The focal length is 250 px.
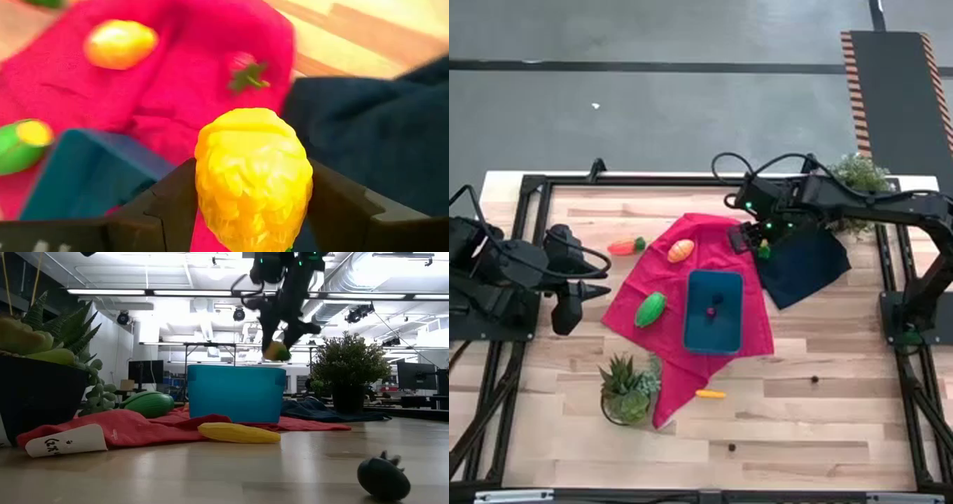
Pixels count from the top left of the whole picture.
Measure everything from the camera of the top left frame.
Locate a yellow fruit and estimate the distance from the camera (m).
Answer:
(252, 177), 0.079 m

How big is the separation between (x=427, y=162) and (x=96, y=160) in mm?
315

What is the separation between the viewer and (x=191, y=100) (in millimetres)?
245

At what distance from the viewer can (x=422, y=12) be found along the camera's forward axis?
20.8 centimetres

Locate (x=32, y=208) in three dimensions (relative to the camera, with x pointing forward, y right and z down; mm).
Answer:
(215, -168, 72)

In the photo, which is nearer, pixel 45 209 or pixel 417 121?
pixel 417 121

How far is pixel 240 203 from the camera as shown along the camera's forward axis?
80mm

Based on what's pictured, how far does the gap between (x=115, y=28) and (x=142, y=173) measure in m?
0.145

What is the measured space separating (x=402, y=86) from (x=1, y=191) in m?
0.437

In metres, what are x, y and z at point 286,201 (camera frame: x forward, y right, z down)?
(0.079, 0.020, 0.025)

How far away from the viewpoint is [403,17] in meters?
0.211

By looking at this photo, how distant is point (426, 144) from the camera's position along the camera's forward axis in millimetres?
204

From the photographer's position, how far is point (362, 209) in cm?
6.2

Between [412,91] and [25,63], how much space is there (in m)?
0.393

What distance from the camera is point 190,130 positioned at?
0.805ft

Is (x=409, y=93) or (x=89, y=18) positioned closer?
(x=409, y=93)

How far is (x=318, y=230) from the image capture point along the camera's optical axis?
0.087 metres

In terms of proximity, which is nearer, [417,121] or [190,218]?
[190,218]
